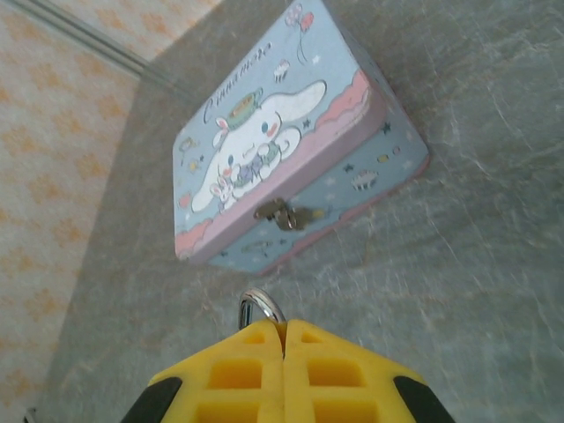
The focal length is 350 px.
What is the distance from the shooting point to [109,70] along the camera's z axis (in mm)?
762

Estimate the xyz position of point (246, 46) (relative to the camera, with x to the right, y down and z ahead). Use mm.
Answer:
(-50, -207, 437)

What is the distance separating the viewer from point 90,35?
71.4 centimetres

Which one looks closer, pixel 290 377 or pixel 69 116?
pixel 290 377

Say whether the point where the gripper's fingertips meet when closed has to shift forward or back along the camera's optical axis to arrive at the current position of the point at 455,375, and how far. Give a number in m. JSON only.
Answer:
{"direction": "forward", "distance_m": 0.075}

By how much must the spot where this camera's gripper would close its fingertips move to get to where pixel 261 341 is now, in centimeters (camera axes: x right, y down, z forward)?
(-0.6, -0.4, -1.3)

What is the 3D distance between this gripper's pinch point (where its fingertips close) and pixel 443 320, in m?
0.12

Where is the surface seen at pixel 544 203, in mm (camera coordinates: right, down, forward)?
(125, -3, 164)

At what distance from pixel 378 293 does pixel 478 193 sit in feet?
0.27

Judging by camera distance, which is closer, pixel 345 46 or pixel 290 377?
pixel 290 377

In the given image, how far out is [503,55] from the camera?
0.653 feet

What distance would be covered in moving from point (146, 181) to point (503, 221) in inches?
19.46

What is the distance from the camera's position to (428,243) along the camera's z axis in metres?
0.20

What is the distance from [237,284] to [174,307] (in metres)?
0.11

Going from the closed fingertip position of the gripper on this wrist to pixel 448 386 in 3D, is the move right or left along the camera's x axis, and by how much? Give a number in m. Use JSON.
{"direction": "right", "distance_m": 0.080}

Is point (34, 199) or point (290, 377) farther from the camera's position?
point (34, 199)

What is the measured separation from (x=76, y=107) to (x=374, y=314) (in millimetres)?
754

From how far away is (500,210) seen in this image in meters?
0.18

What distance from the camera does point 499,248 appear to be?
6.77 inches

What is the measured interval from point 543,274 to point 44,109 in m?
0.82

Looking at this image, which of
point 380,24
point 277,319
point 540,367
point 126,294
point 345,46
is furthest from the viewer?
point 126,294

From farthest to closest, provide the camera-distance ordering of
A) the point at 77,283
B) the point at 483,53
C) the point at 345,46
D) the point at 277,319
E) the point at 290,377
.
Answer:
1. the point at 77,283
2. the point at 483,53
3. the point at 345,46
4. the point at 277,319
5. the point at 290,377

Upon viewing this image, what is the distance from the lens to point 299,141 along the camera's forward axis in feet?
0.62

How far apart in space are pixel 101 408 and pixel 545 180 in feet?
1.66

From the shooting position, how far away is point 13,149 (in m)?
0.63

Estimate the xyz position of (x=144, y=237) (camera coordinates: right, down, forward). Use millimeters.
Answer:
(-197, 40, 481)

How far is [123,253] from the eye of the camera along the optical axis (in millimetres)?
521
